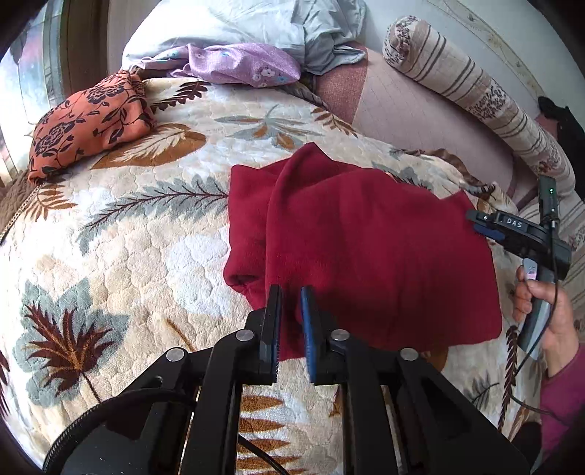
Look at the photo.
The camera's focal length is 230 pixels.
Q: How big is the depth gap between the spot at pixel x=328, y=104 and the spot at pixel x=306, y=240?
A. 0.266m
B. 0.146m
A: A
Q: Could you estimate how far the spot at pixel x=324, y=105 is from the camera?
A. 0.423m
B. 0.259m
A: A
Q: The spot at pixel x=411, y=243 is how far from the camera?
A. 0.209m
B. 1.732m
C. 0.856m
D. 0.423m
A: A
